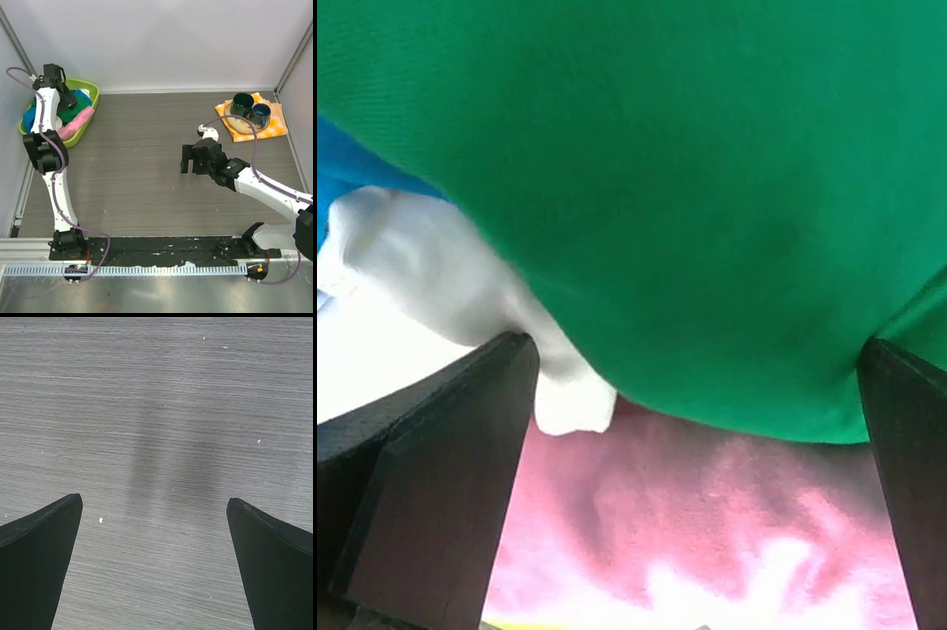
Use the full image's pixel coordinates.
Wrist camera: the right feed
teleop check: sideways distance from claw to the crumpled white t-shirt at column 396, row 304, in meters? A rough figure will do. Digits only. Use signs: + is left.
+0.06
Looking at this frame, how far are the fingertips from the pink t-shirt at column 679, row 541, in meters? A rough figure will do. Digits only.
0.06
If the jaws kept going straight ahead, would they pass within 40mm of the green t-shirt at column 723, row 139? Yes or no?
No
